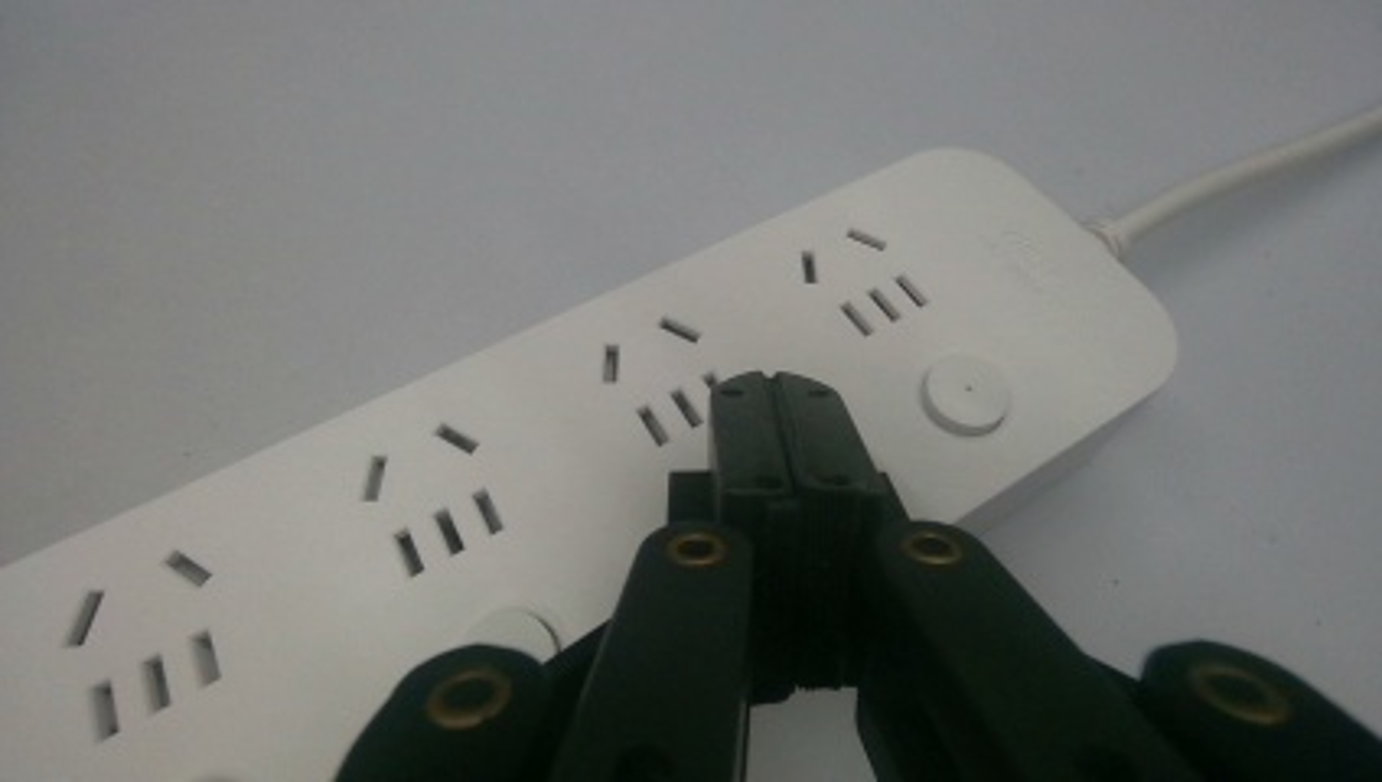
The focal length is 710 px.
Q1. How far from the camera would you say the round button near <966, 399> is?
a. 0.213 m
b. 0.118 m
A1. b.

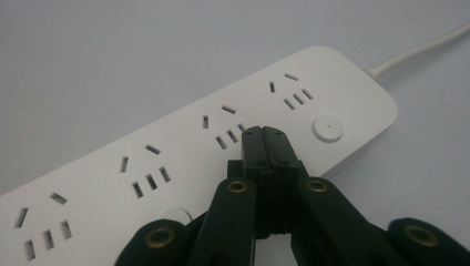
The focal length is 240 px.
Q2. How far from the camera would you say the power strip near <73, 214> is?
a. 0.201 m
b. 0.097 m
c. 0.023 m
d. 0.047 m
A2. b.

